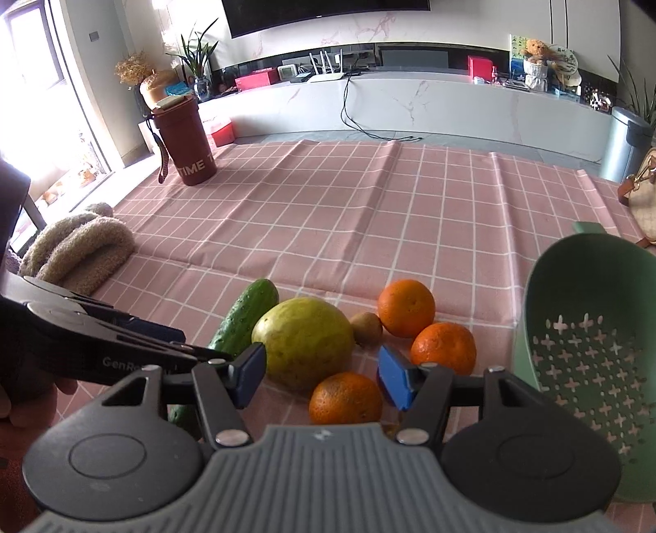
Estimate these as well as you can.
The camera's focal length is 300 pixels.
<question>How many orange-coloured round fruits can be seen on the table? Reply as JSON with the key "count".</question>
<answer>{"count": 3}</answer>
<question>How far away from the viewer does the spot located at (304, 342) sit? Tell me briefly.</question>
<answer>It's roughly 0.2 m from the lens.</answer>
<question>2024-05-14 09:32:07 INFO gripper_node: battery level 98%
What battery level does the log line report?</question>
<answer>The log line reports a battery level of 98%.</answer>
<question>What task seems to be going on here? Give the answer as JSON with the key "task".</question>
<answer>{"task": "picking up produce from the table, possibly to put it in the green basket"}</answer>
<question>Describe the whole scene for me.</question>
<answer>A black gripper with blue tips reaches over a table covered in a pink cloth with a white grid, where a cucumber and several fruits are grouped together. A green basket with holes sits on the right, and a folded beige towel and a brown container are on the left. Behind the table is a living room with a low white marbled console, a plant and a teddy bear.</answer>
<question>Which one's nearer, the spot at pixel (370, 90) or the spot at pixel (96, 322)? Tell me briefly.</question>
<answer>The spot at pixel (96, 322) is the nearer one.</answer>
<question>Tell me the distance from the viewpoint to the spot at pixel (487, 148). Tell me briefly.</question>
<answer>I'd say 1.3 m.</answer>
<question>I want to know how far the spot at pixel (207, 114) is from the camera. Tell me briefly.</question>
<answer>1.8 m or so.</answer>
